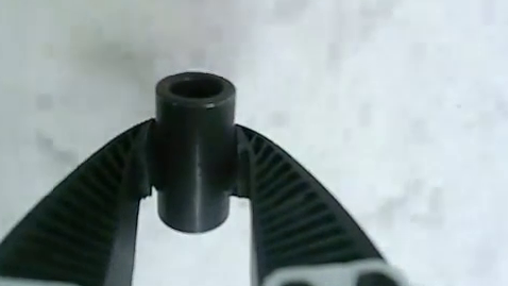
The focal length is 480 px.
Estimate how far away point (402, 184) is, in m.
0.179
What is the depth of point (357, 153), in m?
0.174
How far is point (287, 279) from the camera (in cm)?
8.0
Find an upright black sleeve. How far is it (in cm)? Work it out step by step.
Position in the image: (197, 162)
Edge pixels: (190, 232), (195, 73)
Apparent size = √((195 - 190)² + (232 - 73)²) = 159 px
Real size ≈ 4.3 cm
Distance = focal length × real size / apparent size = 480 × 4.3 / 159 = 13.0 cm
